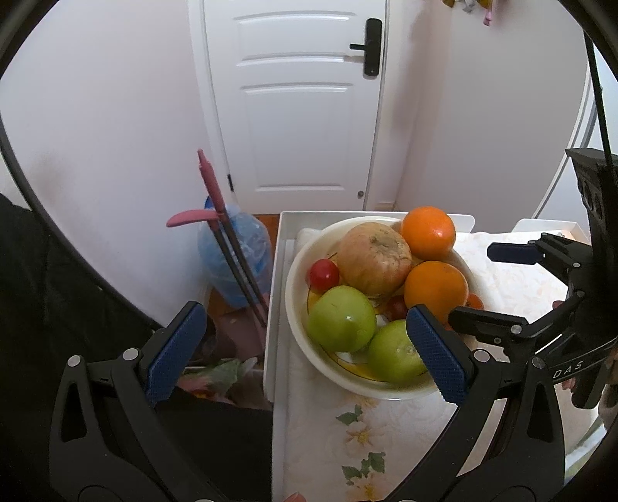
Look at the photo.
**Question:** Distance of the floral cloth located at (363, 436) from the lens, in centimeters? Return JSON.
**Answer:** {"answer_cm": 14}

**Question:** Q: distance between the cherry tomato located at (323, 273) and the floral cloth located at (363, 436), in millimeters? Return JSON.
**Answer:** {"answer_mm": 158}

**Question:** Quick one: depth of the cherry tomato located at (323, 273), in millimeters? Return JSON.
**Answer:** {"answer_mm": 222}

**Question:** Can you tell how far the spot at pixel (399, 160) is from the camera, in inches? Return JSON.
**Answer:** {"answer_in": 45}

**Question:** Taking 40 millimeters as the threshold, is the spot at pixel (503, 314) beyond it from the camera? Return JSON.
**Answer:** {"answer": true}

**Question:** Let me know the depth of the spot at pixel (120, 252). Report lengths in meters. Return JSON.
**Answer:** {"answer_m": 0.48}

